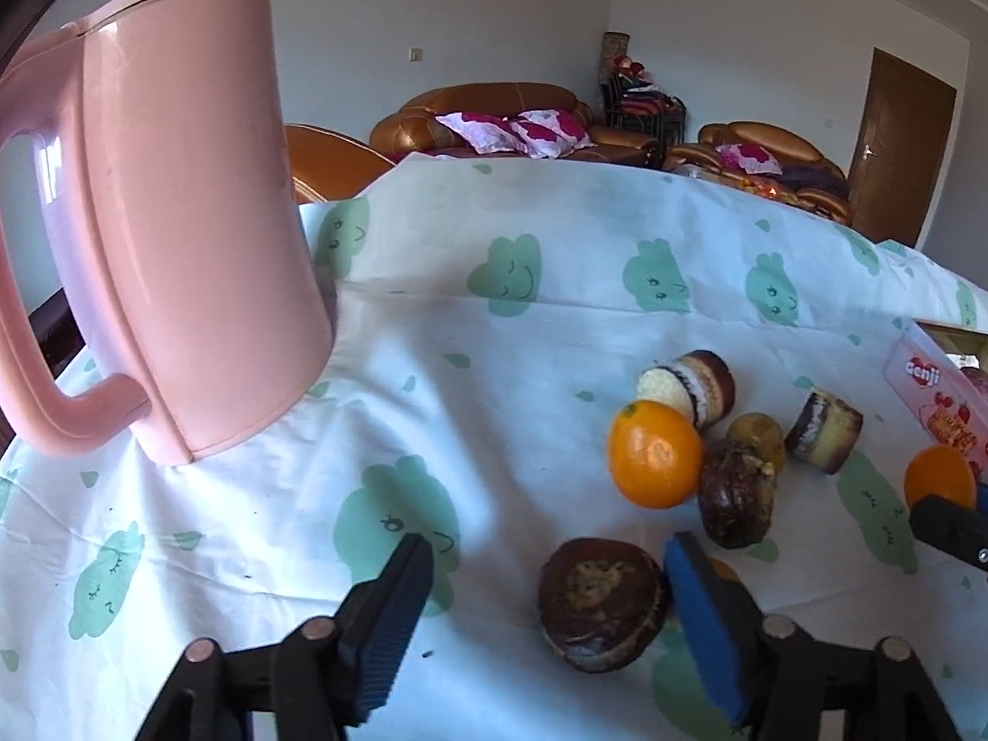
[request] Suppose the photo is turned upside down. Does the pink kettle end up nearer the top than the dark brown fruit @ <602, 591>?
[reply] no
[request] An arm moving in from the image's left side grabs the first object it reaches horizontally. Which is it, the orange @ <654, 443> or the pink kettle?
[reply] the pink kettle
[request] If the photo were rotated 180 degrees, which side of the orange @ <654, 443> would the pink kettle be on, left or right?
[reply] right
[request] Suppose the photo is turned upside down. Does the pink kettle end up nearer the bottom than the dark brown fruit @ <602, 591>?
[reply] yes
